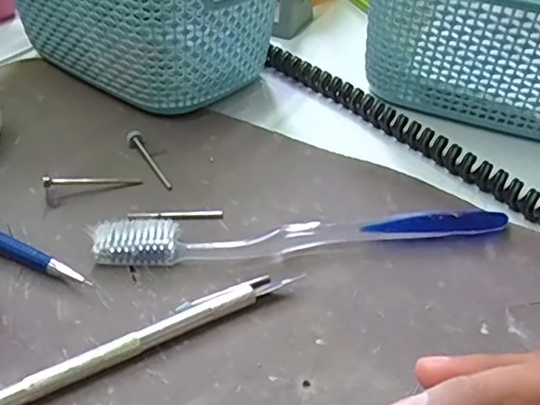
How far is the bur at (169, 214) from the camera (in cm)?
26.8
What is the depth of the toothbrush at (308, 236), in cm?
25.6
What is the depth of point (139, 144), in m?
0.293
